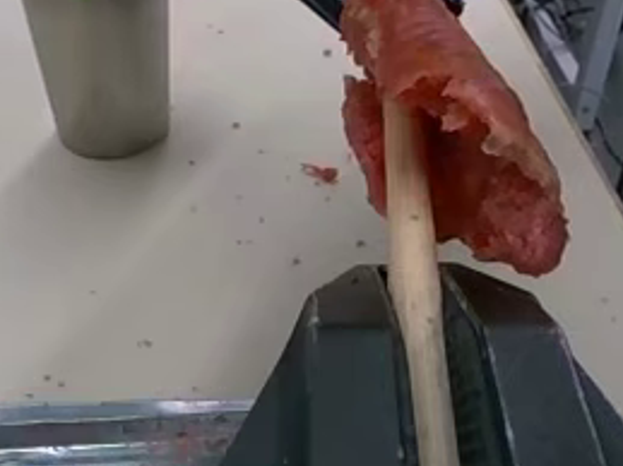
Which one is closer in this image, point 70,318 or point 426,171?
point 426,171

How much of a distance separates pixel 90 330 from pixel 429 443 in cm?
24.9

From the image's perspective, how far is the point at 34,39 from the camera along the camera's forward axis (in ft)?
1.169

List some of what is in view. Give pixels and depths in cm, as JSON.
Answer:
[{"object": "skewer", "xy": [422, 284], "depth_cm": 8.8}]

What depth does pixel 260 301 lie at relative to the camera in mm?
322

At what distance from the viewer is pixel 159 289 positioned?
32.5cm

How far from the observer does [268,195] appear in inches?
14.39

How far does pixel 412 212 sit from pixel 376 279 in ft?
0.035

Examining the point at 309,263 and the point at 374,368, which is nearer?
the point at 374,368

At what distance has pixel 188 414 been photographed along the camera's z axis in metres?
0.273

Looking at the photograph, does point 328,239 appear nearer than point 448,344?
No

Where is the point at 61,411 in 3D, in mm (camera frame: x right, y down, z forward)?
(-71, 51, 269)

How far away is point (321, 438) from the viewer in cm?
6.6

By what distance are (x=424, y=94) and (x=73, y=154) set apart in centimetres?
29.0

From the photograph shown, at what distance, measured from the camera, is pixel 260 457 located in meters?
0.068

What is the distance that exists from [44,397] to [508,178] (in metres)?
0.217

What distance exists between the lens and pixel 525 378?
7.1 cm

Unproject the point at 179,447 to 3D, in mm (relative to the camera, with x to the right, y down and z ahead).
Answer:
(-38, 61, 269)
